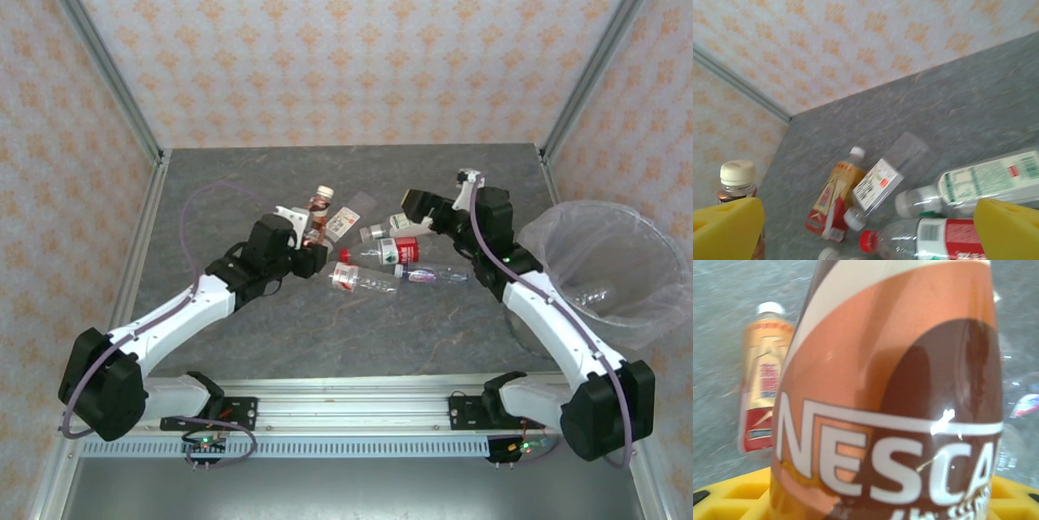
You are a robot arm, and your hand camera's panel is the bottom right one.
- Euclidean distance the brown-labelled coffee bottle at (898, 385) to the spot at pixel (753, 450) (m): 0.172
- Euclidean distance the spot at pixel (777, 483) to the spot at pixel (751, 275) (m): 0.377
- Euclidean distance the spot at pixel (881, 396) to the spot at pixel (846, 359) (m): 0.013
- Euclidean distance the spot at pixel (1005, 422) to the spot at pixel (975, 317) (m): 0.316
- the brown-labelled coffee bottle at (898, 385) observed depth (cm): 4.9
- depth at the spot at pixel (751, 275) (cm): 33.3
